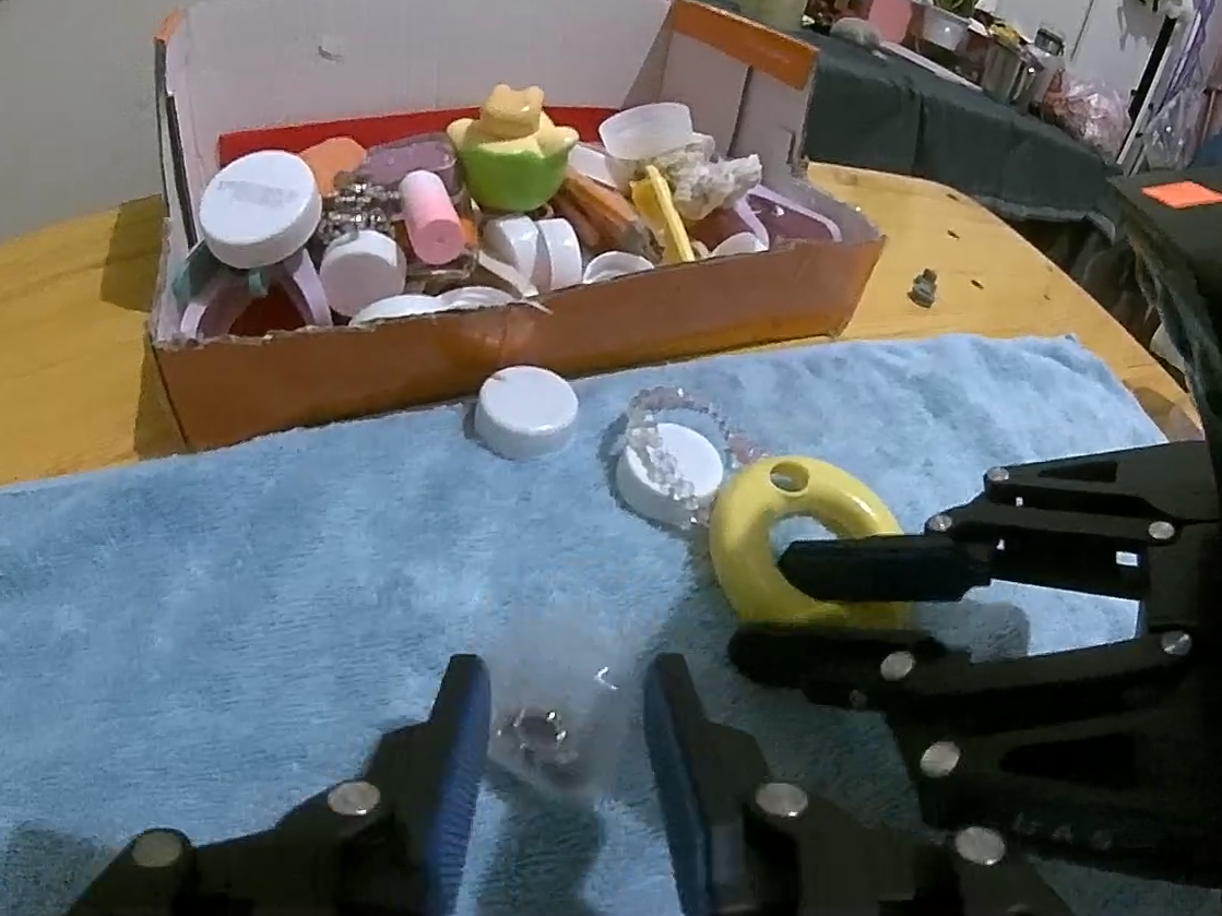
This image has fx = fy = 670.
Operator: Which side of the frame should the arm head for if it wants to avoid the cardboard box at 293,68: right or left?
Robot: Right
Operator: If a robot that mixes up left and right were told to grab the one on the left in this view, which of the white cap at 523,418 or the white lid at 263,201 would it grab?
Robot: The white cap
Operator: I want a half-size crop that excludes the part of the blue towel at 184,625. Which half do I discard, left or right?
Robot: Left
Operator: Which would survive longer if the image were gradually cropped from the right: the white lid or the white cap at 523,418?
Robot: The white lid
